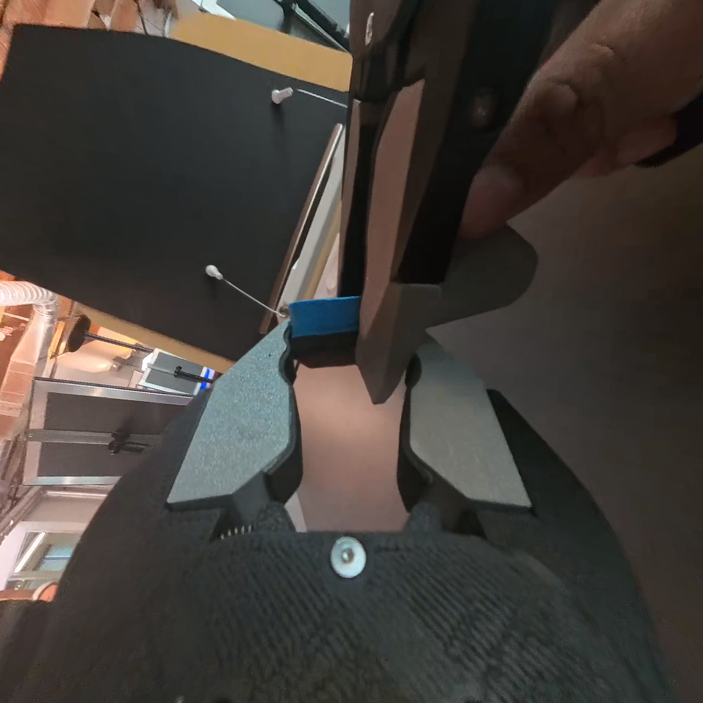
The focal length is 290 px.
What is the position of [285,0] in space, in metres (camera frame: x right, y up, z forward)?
(-0.141, 0.751, 0.630)

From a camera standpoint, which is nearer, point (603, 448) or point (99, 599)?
point (99, 599)

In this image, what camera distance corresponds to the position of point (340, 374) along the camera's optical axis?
0.34 m

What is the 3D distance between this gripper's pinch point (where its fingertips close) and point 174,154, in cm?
29.9

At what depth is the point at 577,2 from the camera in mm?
81

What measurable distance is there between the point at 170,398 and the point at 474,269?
75.2 centimetres

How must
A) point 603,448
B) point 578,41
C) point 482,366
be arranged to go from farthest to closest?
point 482,366
point 603,448
point 578,41

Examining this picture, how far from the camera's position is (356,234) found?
12.9 cm

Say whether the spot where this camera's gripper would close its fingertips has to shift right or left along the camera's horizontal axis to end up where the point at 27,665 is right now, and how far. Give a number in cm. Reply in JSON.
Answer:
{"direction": "left", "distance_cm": 103.2}

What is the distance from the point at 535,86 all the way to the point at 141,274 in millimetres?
341

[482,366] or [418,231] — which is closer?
[418,231]

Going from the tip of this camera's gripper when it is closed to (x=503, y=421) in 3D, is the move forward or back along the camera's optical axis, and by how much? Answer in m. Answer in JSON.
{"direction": "back", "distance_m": 0.072}

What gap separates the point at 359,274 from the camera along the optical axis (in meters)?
0.14

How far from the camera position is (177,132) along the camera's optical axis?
0.30 meters

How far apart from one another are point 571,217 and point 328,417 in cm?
27.2

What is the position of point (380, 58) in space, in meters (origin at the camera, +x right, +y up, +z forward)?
(0.008, 0.086, 0.087)

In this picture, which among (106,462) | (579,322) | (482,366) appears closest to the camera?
(579,322)

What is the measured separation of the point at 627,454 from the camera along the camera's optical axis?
115 mm

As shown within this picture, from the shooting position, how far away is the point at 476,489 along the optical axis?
6.4 centimetres

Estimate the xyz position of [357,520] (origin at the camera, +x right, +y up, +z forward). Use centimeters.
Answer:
(0.5, -13.6, 23.8)

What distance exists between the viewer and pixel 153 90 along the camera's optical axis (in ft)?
1.01

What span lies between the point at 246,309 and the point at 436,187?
25.7cm

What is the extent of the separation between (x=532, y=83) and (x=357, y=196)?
6.2 cm

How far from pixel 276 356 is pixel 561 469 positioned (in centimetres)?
8.8

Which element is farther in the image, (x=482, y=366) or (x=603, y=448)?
(x=482, y=366)

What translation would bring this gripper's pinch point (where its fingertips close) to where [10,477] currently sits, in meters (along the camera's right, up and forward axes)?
(-5.466, -2.030, 4.575)

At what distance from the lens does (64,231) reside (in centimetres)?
31.2
